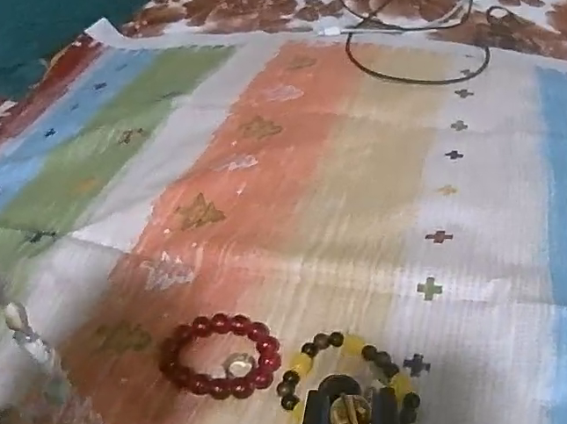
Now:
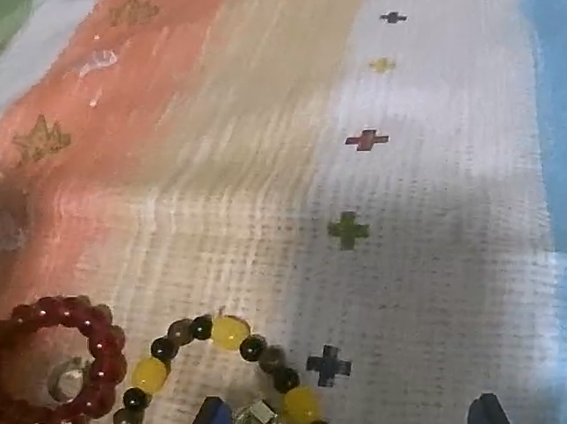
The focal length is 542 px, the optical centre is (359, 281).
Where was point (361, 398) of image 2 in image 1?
[437, 383]
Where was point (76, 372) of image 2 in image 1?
[243, 362]
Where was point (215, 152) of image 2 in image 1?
[338, 236]
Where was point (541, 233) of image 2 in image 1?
[546, 297]
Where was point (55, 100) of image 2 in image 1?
[208, 185]
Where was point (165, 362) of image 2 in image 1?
[311, 357]
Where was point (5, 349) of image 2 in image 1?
[186, 344]
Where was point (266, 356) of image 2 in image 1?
[378, 357]
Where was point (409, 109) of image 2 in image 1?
[465, 220]
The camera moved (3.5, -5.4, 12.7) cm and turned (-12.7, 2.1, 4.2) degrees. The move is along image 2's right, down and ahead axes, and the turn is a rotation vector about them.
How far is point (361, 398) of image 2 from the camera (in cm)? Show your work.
Match in image 1: (437, 383)
Lens distortion: small
Without the rotation = (437, 383) rotated by (12.7, -2.1, -4.2) degrees = (418, 256)
Parallax in y = 256 - 398 = -142 px
Pixels from centre = 256 - 281 = -25 px
Depth = (focal length × move down - pixels from centre × move ahead) / parallax = (542 × (-5.4) - (-25) × 12.7) / (-142) = (-2926.8 - (-317.5)) / (-142) = -2609.3 / (-142) = 18.4 cm
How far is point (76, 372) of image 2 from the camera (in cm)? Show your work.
Match in image 1: (243, 362)
Lens distortion: too large to triangulate
Depth ≈ 19.6 cm
